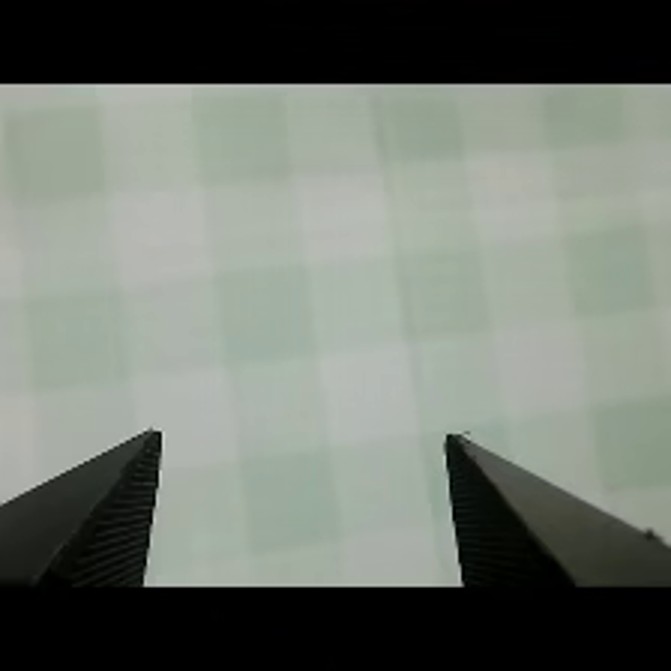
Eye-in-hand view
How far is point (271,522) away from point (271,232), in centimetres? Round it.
12 centimetres
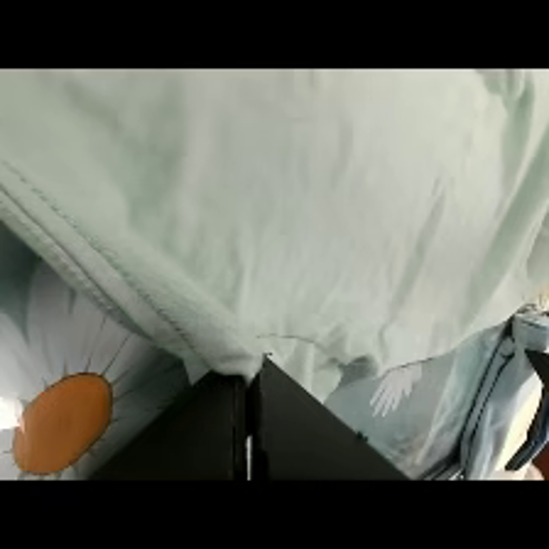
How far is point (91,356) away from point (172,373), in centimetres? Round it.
4 centimetres
